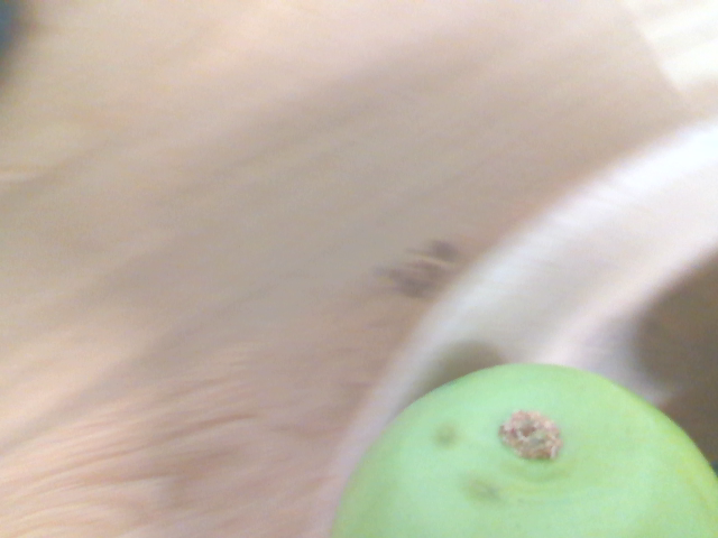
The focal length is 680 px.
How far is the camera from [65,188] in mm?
285

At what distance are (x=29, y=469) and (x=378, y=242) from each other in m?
0.174

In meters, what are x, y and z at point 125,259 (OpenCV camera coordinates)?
(-0.097, -0.001, 0.281)

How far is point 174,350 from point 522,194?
0.151 metres

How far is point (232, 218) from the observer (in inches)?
10.79

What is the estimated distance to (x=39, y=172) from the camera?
0.286m

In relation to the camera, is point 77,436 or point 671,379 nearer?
point 671,379

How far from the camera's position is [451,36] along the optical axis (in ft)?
0.852

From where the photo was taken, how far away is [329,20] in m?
0.267

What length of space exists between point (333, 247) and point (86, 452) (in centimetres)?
13.3

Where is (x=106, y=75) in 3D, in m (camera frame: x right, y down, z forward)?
(-0.104, -0.077, 0.282)

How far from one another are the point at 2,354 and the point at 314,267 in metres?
0.139

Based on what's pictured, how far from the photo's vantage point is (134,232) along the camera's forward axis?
0.920ft

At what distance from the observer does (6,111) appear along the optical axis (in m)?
0.288

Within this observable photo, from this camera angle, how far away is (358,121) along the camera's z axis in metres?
0.266

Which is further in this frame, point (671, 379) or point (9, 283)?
point (9, 283)
